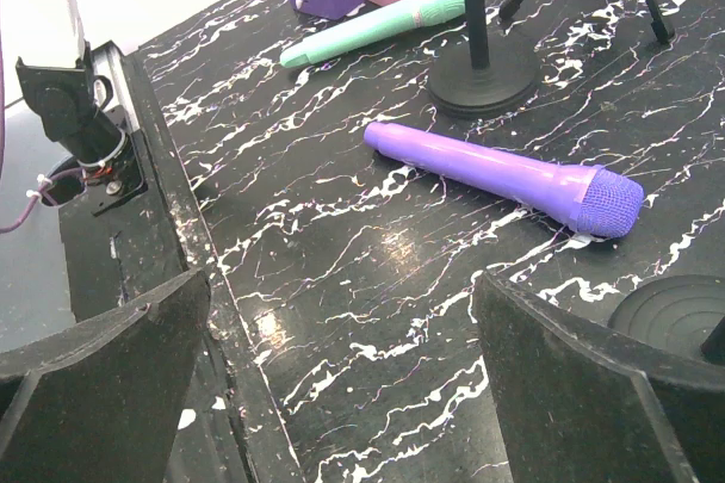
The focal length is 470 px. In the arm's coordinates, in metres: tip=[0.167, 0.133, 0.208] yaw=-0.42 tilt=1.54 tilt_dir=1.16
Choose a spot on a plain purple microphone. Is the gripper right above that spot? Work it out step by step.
Plain purple microphone: pixel (594, 200)
Going straight down, the gripper lands at: (432, 434)
Error right in the picture ≈ 0.129 m
Error up in the picture ≈ 0.125 m
Picture right, in the arm's axes = (cos(yaw), sin(yaw)) = (cos(-0.42), sin(-0.42)) = (0.913, -0.408)
Picture up, in the arm's axes = (-sin(yaw), cos(yaw)) = (0.408, 0.913)
Move = error right × picture right + error up × picture up = 0.129 × (0.913, -0.408) + 0.125 × (0.408, 0.913) = (0.169, 0.061) m
Goal = tip + move = (0.167, 0.133) + (0.169, 0.061) = (0.336, 0.194) m
Length of the move = √(0.169² + 0.061²) = 0.180 m
Lined up (within 0.02 m)? 0.180 ≥ 0.02, so no
